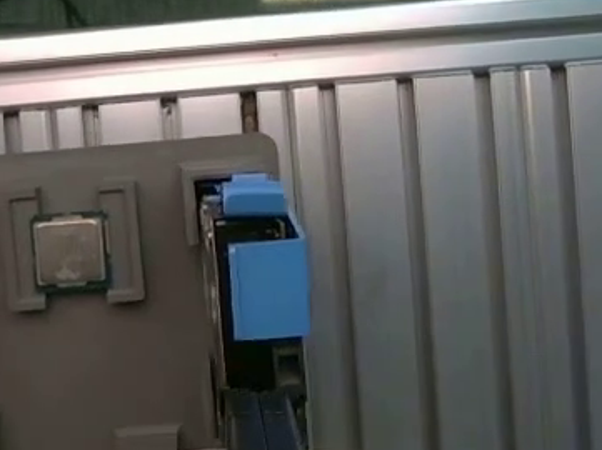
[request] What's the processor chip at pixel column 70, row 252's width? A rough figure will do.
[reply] 34 mm
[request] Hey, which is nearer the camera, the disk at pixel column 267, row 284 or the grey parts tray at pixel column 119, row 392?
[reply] The disk
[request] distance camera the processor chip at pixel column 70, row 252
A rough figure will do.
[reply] 312 mm
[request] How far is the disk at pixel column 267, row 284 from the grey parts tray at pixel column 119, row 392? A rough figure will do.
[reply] 183 mm
